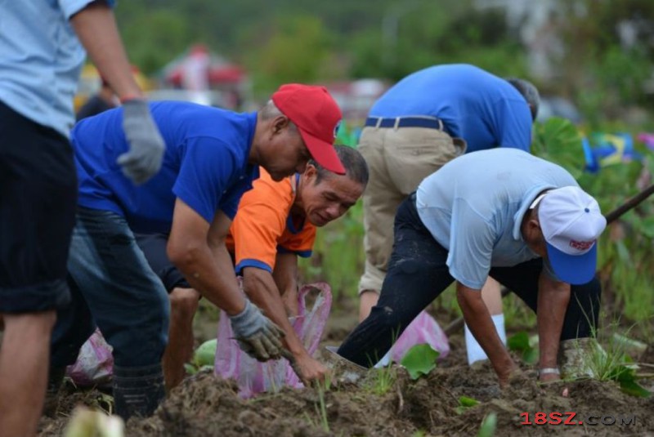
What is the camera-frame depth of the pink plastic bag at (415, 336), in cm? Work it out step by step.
Opposite edges: (390, 350), (449, 350)
True size across the line of sight ≈ 30.2 cm
Apparent size = 449 − 390 = 59 px
Focal length ≈ 2190 px
Distance = focal length × true size / apparent size = 2190 × 30.2 / 59 = 1121.0 cm
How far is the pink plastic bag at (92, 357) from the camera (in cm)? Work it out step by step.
Opposite edges: (96, 329), (96, 385)
True size across the line of sight ≈ 24.0 cm
Apparent size = 385 − 329 = 56 px
Distance = focal length × true size / apparent size = 2190 × 24.0 / 56 = 938.6 cm
